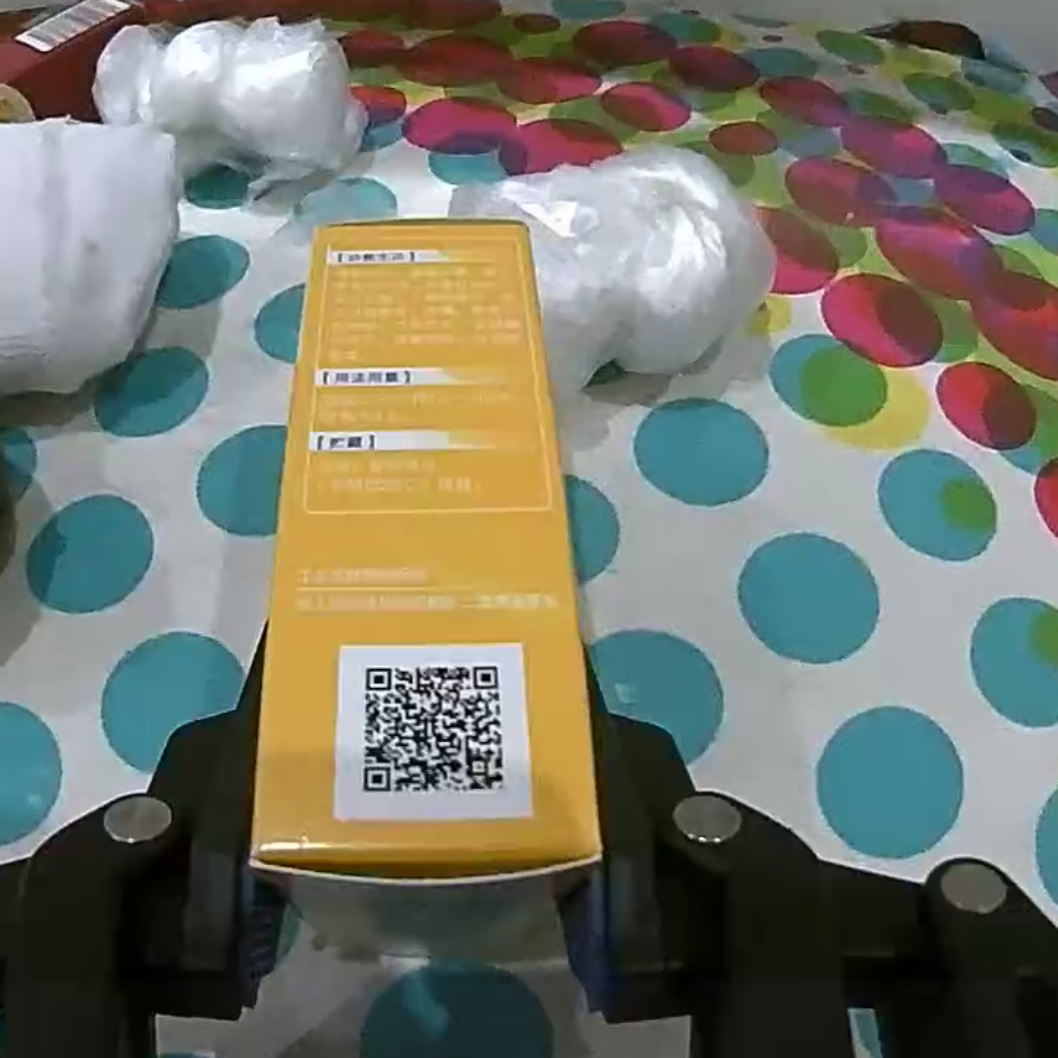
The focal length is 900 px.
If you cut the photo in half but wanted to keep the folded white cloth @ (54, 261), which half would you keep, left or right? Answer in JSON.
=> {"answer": "left"}
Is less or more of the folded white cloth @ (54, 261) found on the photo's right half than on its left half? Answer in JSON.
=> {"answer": "less"}
